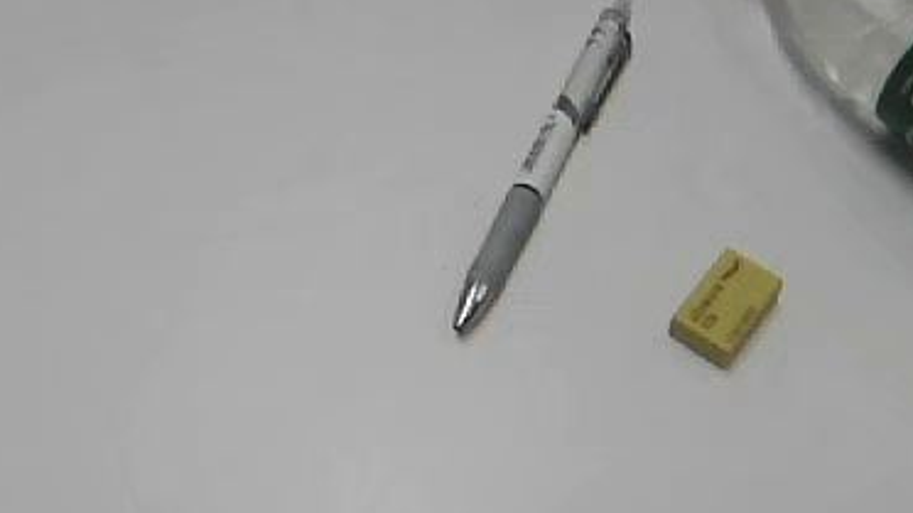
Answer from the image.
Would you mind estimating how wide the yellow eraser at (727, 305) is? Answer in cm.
Probably around 2.3 centimeters.
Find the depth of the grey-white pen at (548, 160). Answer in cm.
Close to 39.6 centimeters.
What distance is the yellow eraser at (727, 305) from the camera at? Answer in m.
0.370 meters from the camera.
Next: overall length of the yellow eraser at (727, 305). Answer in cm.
Best guess, 3.5 centimeters.
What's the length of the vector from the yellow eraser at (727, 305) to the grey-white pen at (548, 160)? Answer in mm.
It comes to 78 millimeters.
